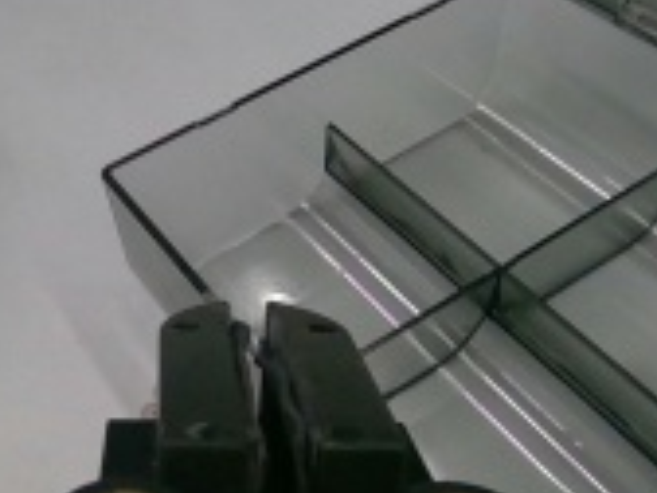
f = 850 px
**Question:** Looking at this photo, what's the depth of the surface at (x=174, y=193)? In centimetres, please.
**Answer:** Roughly 20.1 cm

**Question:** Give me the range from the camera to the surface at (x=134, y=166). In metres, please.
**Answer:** Roughly 0.187 m

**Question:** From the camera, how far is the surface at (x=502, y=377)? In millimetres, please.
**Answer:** Roughly 201 mm

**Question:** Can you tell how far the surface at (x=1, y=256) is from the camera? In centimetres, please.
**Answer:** Roughly 22.9 cm

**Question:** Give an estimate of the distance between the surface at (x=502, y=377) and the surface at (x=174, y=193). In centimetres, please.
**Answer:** Roughly 8.6 cm

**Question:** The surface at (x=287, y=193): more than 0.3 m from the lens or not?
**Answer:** No

